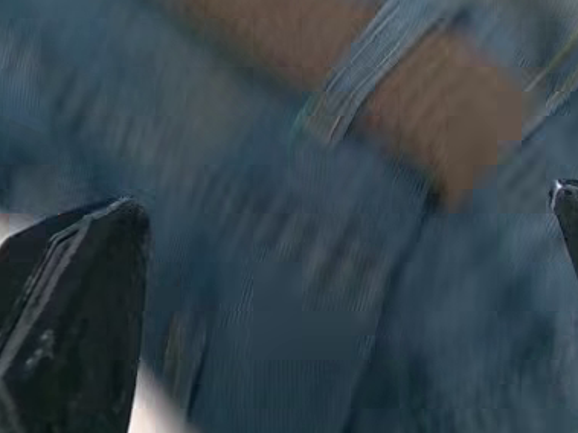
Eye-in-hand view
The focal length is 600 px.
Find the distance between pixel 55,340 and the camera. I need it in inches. Somewhere near 2.5 inches.
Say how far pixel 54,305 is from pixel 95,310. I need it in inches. Straight line: 0.3 inches.
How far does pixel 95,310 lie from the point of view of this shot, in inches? Close to 2.9 inches.
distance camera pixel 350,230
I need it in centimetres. Somewhere near 14.7 centimetres.
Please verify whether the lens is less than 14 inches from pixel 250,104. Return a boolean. true
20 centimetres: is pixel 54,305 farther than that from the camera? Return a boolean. false
